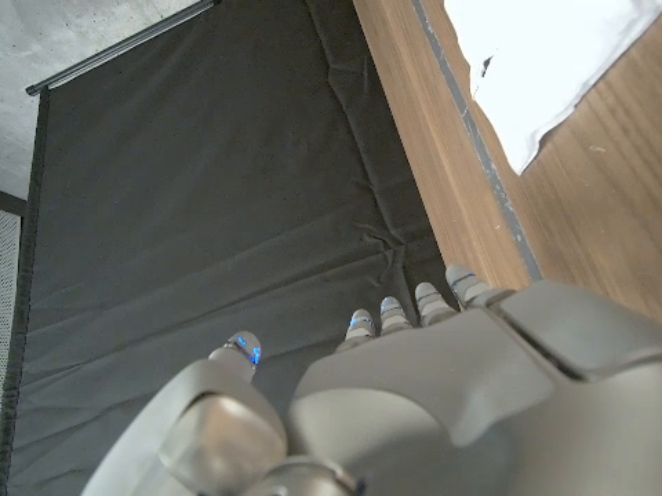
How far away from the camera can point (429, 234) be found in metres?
0.511

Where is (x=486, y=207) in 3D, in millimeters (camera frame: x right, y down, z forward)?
(143, -34, 277)

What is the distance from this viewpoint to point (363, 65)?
0.662 metres

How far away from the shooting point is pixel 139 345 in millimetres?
572

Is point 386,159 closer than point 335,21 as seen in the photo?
Yes

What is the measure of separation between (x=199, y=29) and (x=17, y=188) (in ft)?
3.426

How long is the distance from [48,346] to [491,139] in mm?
814

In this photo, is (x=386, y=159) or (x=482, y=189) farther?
(x=386, y=159)

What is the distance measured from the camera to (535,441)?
4.7 centimetres

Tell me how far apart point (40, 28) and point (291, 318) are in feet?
3.366

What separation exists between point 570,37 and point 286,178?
20.56 inches

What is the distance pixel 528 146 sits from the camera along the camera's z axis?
0.603ft

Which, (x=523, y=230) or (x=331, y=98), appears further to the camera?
(x=331, y=98)

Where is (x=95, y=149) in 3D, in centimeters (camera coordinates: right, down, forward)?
(-56.6, -21.8, 77.5)

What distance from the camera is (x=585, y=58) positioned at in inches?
4.97

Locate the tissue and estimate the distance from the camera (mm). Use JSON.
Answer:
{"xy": [548, 55], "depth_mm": 144}

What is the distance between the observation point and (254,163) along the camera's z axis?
0.646 m

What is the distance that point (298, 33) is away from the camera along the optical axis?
0.739 metres
